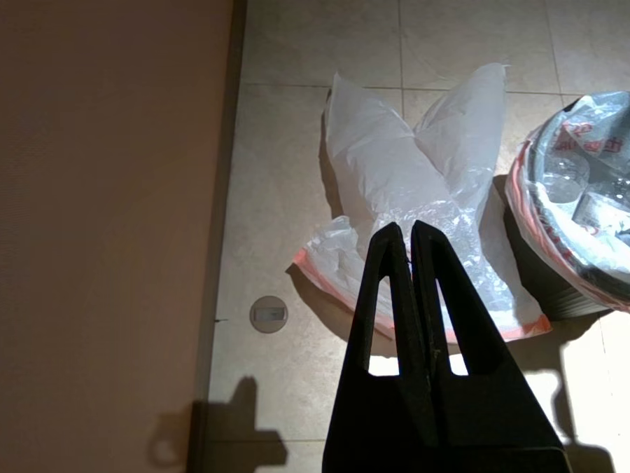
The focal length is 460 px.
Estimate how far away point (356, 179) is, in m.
0.63
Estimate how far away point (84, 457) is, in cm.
37.5
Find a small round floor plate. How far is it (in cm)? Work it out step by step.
Pixel: (268, 314)
Endpoints: (249, 314), (287, 314)
Span in the image = 287 − 249 = 38 px
True span ≈ 6.2 cm
Distance = focal length × true span ÷ span in the image = 460 × 6.2 ÷ 38 = 75.1 cm
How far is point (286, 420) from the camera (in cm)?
70.8
